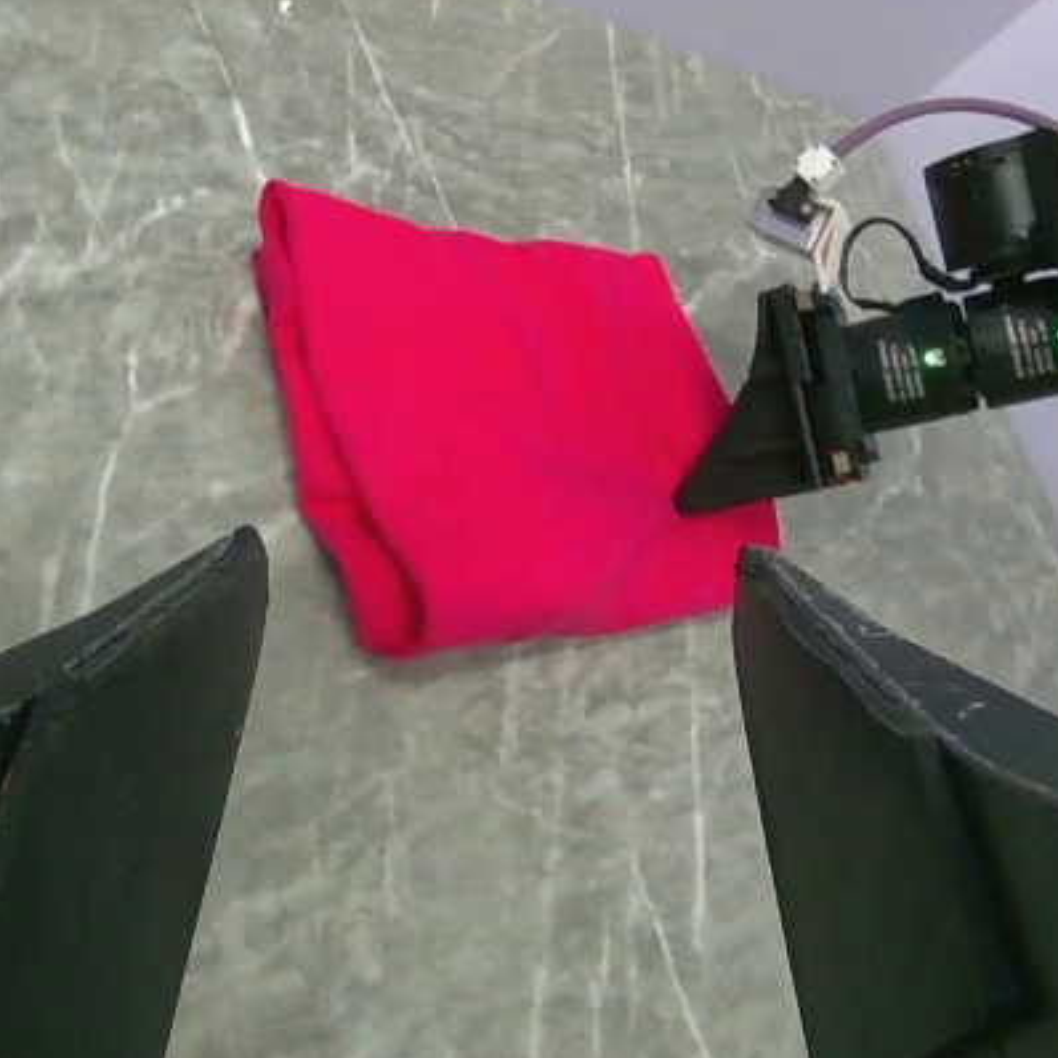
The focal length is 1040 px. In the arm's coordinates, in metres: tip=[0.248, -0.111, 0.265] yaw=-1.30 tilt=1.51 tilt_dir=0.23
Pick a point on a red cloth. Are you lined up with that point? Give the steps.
Red cloth: at (503, 408)
Going straight down, the gripper lands at: (62, 880)
Gap right in the picture: about 0.131 m
Gap up in the picture: about 0.218 m
Picture right, in the arm's axes = (cos(yaw), sin(yaw)) = (cos(-1.30), sin(-1.30)) = (0.267, -0.964)
Picture up, in the arm's axes = (-sin(yaw), cos(yaw)) = (0.964, 0.267)
Move = gap right * picture right + gap up * picture up = 0.131 * (0.267, -0.964) + 0.218 * (0.964, 0.267) = (0.245, -0.068) m
Target = tip + move = (0.248, -0.111) + (0.245, -0.068) = (0.493, -0.179) m
Distance to move = sqrt(0.245^2 + (-0.068)^2) = 0.254 m
Lined up (within 0.02 m)? 0.254 >= 0.02, so no
